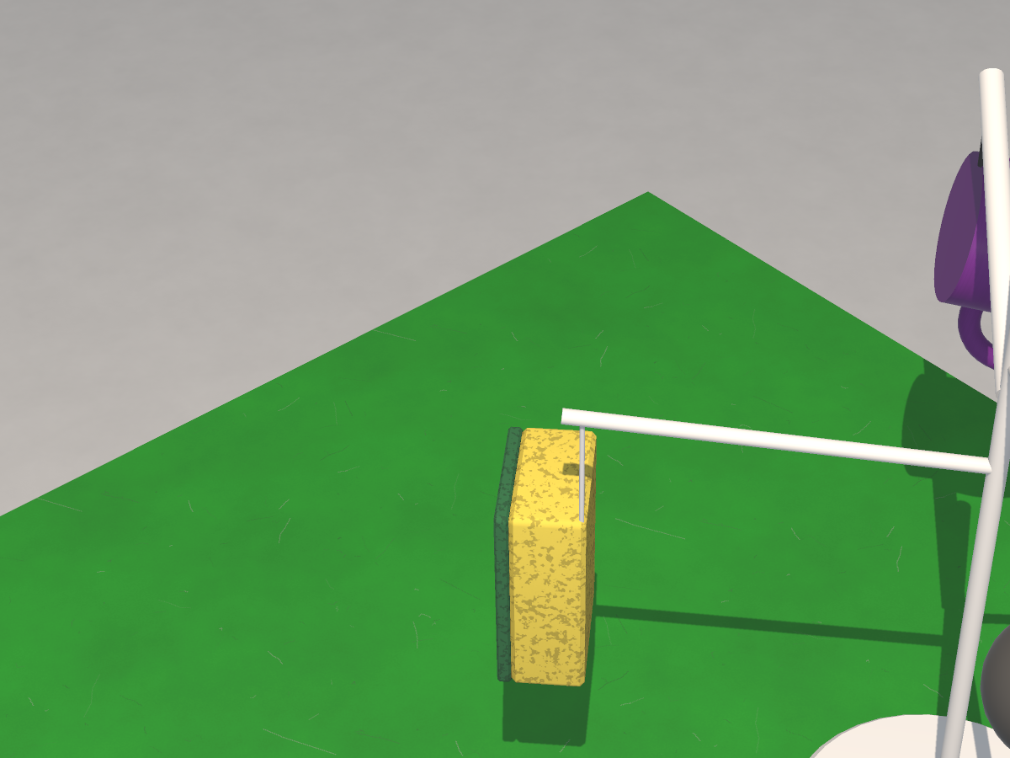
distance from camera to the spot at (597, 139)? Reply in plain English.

The camera is 283.5 cm from the spot at (597, 139).

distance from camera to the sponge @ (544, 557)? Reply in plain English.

The camera is 88.9 cm from the sponge @ (544, 557).

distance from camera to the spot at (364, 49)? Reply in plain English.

The camera is 302.8 cm from the spot at (364, 49).

